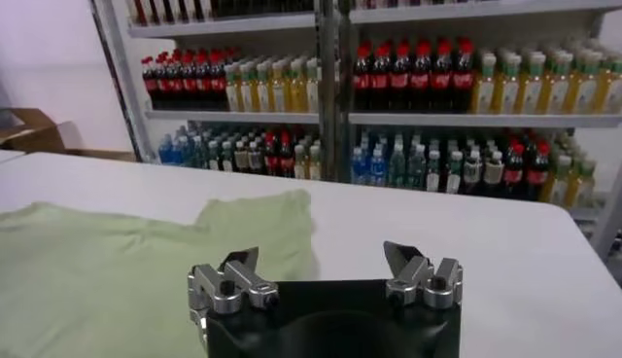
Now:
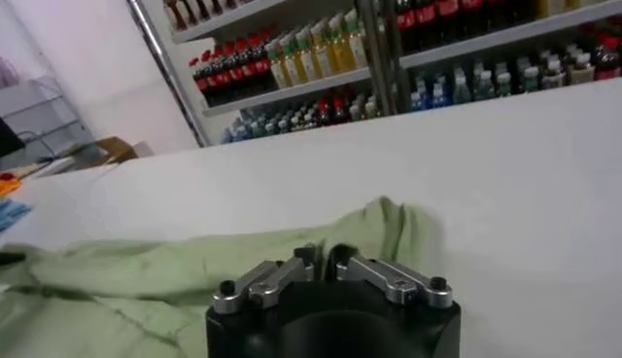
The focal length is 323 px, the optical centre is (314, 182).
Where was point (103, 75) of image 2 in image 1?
[40, 40]
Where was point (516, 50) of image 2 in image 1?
[449, 130]
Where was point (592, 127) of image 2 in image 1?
[476, 243]
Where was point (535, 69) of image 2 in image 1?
[461, 154]
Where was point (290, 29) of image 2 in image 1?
[253, 57]
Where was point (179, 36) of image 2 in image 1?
[137, 30]
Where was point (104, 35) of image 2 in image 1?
[52, 0]
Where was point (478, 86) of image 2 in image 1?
[413, 155]
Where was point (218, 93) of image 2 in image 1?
[166, 98]
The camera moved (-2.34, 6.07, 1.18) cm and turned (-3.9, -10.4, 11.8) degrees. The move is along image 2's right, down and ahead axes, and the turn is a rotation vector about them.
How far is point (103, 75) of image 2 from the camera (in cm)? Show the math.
Match in image 1: (40, 40)
Lens distortion: small
Corrected for the turn = (40, 40) rotated by (3.9, 10.4, -11.8) degrees = (101, 81)
Shift in y = 81 - 75 = 6 px, too small to triangulate
Estimated depth: about 257.3 cm
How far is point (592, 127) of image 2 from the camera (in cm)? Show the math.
Match in image 1: (476, 243)
Lens distortion: small
Corrected for the turn = (476, 243) rotated by (3.9, 10.4, -11.8) degrees = (564, 182)
Shift in y = 182 - 127 = 55 px
Pixels from centre = 182 - 182 = 0 px
Depth = (focal length * move down - pixels from centre * move ahead) / shift = (323 * 6.07 - 0 * 1.18) / 55 = (1960.61 - 0) / 55 = 1960.61 / 55 = 35.6 cm
